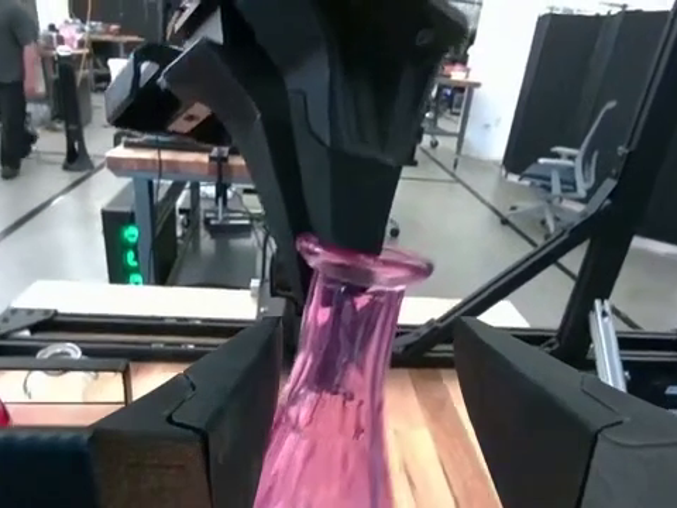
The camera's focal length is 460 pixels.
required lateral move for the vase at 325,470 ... left
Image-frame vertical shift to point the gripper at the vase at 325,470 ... down
